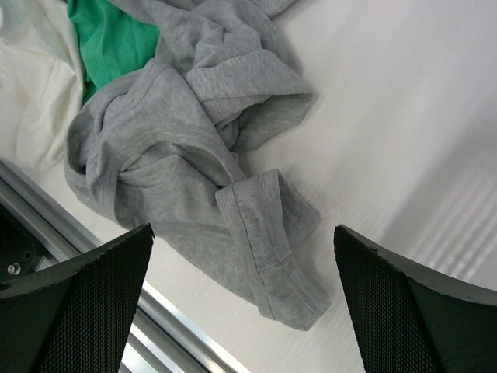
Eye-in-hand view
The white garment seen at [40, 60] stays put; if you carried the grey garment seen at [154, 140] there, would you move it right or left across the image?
left

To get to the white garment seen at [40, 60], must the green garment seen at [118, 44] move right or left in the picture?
left

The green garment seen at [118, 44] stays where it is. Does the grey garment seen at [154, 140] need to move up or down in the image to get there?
up

